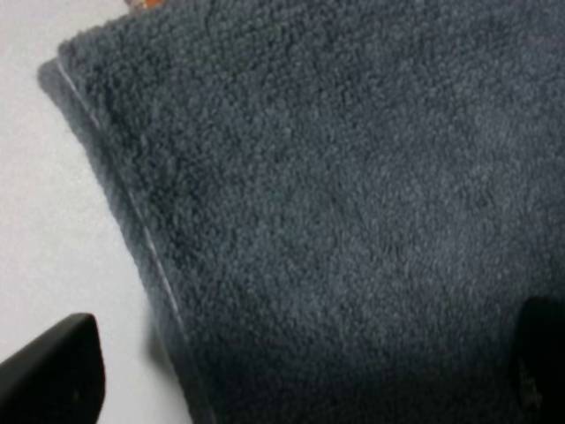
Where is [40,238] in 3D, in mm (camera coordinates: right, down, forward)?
(-68, 8, 151)

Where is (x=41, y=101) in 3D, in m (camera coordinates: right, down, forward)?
(-0.066, -0.029, 0.148)

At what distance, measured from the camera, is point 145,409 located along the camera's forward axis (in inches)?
6.01

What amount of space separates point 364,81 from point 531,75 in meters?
0.041

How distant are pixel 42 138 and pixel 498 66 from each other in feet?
0.396

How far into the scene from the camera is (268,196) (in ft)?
0.450

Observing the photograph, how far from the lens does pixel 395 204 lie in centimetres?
13.5

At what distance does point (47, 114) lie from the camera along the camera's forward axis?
14.8cm

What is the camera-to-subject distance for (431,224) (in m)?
0.135

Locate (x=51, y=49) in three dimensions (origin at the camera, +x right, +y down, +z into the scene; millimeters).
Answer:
(-63, -43, 146)

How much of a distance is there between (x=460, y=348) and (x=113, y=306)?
0.094 metres

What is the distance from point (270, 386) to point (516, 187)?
0.080m

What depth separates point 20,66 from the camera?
0.484ft

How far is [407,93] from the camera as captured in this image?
133 mm

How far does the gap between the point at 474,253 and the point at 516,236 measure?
1.1cm

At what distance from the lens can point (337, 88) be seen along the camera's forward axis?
0.442 feet

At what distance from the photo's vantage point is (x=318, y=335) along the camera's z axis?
13.9 cm
